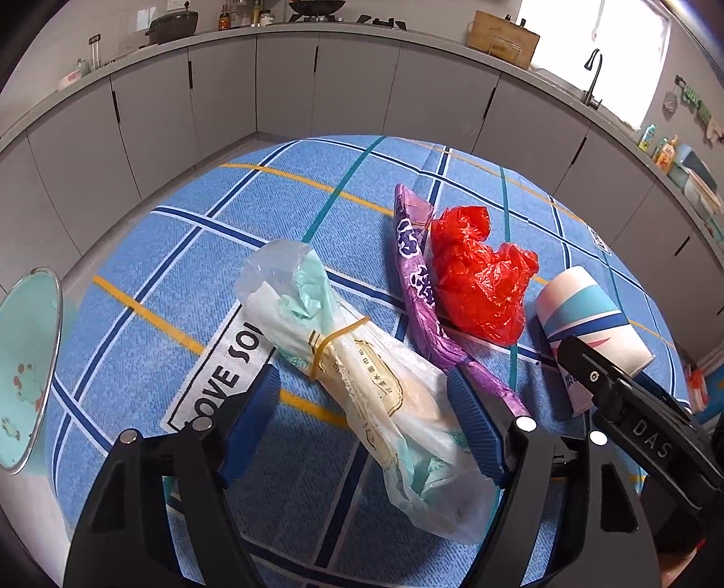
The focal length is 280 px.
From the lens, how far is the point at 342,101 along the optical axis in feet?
3.661

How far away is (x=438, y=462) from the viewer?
0.285 feet

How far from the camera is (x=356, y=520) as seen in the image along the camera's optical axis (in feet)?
0.314

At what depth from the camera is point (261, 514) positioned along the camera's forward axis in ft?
0.297

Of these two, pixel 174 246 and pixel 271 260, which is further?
pixel 174 246

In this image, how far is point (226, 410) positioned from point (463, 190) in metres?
0.273

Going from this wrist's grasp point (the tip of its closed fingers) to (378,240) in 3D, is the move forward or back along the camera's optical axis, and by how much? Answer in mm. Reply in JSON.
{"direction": "forward", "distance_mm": 68}

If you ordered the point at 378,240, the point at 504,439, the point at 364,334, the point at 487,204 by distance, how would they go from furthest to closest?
the point at 487,204 > the point at 378,240 > the point at 364,334 > the point at 504,439

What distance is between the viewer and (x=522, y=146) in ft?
2.999

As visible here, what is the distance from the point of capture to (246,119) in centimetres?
128.9

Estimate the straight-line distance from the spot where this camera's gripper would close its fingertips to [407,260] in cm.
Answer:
6.7

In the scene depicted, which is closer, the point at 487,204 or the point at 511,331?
the point at 511,331

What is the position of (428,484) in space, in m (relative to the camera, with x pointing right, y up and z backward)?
(0.024, -0.068, -0.083)

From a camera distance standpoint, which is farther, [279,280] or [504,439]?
[279,280]

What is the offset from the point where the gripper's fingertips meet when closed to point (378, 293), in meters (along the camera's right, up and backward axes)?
(0.010, 0.037, -0.043)

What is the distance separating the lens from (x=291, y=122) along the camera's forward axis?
51.68 inches

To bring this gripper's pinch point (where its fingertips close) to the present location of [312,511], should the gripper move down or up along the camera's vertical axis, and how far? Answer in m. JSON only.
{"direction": "down", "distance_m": 0.060}

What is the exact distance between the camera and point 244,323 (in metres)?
0.146

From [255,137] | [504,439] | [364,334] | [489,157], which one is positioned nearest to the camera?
[504,439]

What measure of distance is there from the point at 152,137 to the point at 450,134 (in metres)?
1.328

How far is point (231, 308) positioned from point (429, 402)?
0.117 metres

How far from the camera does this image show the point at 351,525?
0.308 feet

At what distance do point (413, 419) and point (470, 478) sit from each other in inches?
1.32

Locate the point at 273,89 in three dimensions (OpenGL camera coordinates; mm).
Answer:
(-487, 1147, -1165)

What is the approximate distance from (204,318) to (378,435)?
11.4 cm

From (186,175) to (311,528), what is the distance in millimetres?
1569

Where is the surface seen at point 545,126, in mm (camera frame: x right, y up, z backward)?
(745, 696, -795)
